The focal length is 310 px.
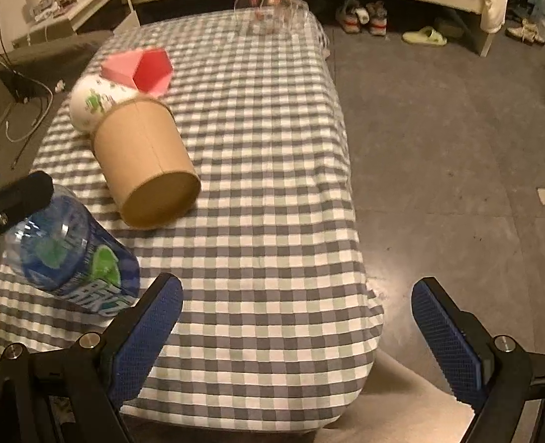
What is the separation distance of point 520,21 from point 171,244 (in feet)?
8.79

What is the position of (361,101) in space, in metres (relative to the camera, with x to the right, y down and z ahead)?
(0.324, -0.441, 1.034)

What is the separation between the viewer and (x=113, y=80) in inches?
12.33

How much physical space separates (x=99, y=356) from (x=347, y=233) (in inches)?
8.47

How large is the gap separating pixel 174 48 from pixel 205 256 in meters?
0.35

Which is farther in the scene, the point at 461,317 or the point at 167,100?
the point at 167,100

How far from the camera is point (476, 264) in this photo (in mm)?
724

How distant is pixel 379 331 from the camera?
0.776ft

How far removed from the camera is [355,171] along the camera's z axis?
35.32 inches

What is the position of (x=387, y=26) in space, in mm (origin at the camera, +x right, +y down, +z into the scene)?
(590, -1021, 1289)

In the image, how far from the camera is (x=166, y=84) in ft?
1.16

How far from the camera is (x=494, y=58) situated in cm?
116.7

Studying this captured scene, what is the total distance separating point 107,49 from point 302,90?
15.23 inches

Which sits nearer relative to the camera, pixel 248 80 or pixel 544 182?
pixel 248 80

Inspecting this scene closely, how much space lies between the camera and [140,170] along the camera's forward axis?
8.26 inches

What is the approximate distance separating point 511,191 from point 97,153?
113.0 cm

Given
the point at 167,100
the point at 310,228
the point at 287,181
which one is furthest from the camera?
the point at 167,100

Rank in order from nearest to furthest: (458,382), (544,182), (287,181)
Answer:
(458,382) < (287,181) < (544,182)

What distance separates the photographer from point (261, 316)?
228 mm

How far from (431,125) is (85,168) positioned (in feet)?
3.51

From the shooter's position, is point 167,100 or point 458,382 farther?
point 167,100

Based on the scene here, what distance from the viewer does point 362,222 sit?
2.690ft

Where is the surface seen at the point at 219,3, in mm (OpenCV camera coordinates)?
(-316, -1153, 1326)
